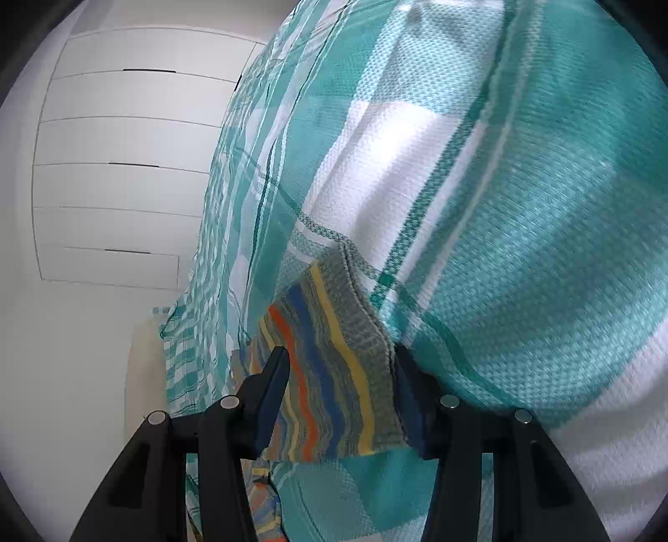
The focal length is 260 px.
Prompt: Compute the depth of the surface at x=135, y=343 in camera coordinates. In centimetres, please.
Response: 132.8 cm

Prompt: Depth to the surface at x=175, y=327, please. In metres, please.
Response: 1.405 m

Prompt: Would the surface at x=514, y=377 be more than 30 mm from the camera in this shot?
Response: yes

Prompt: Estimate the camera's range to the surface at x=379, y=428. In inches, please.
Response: 4.2 in

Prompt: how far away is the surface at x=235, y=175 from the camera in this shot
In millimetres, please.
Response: 451 mm

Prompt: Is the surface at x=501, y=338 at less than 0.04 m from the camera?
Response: no

